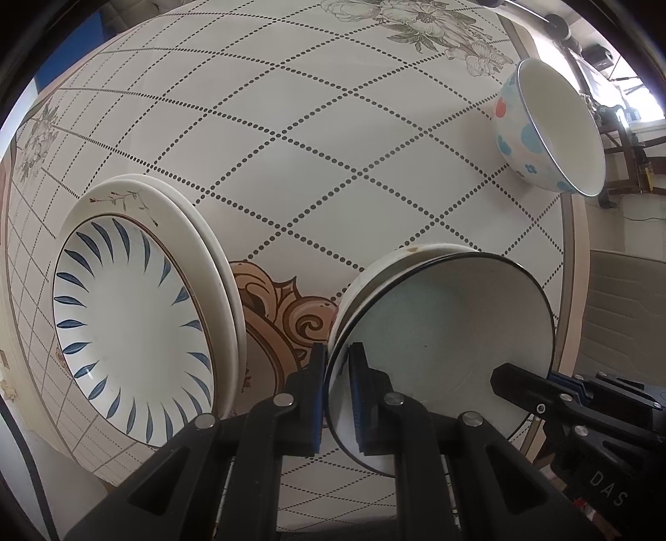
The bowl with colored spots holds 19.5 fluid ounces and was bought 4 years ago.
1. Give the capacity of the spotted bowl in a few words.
19.5 fluid ounces
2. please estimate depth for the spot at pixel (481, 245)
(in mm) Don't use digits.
One hundred sixty-nine millimetres.
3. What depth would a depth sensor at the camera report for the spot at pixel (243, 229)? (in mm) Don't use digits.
One hundred fifty-nine millimetres.
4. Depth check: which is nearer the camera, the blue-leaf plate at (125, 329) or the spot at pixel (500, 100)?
The spot at pixel (500, 100).
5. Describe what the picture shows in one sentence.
A black two-fingered gripper reaches toward a dark-rimmed bowl on a patterned tabletop that also holds stacked plates and a spotted bowl.
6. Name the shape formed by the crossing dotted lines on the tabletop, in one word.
Diamond
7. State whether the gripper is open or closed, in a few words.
Partly open
